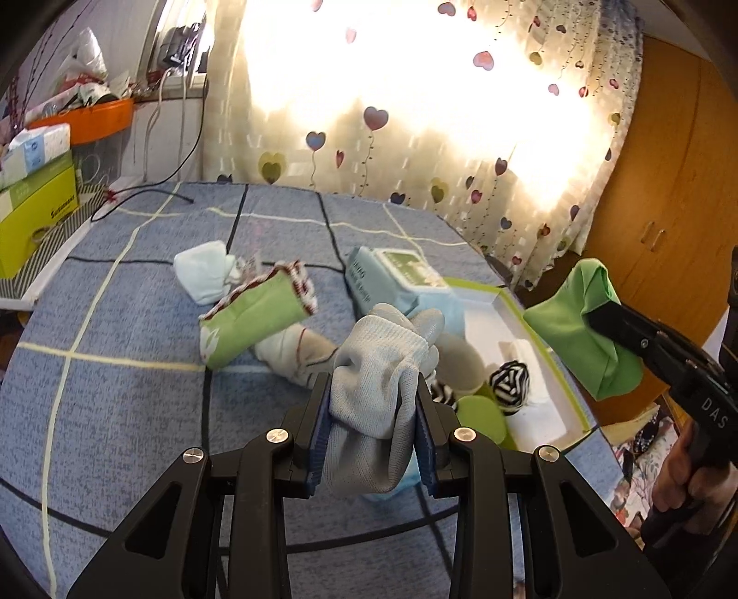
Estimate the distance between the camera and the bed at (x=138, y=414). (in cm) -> 16.3 centimeters
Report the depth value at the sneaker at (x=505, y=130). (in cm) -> Not visible
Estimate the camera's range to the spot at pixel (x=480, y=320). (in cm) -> 41.0 centimeters
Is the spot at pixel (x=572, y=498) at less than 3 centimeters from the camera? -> No
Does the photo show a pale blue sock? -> Yes
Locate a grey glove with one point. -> (x=382, y=363)
